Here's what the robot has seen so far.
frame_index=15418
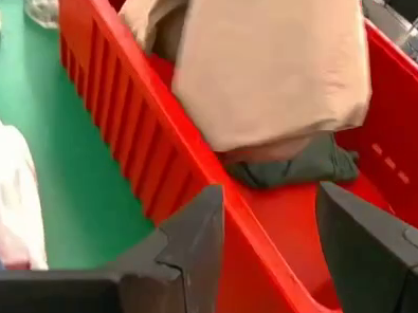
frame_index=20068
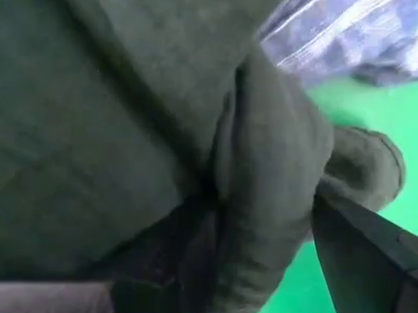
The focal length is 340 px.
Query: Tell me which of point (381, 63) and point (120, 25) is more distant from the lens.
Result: Point (381, 63).
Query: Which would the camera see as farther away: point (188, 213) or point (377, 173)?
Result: Point (377, 173).
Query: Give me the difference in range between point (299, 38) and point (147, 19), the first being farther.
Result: Roughly 2.7 cm.
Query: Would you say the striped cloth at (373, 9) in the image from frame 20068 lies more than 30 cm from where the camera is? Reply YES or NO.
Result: NO.
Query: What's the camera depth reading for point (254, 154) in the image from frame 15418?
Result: Roughly 30.3 cm.
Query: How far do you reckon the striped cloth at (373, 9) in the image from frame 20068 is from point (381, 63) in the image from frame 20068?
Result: Roughly 1.8 cm.
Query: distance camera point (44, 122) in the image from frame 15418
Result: Roughly 48.0 cm.
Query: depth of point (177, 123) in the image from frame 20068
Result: Roughly 8.9 cm.
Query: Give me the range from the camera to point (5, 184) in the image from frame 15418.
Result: Roughly 34.6 cm.
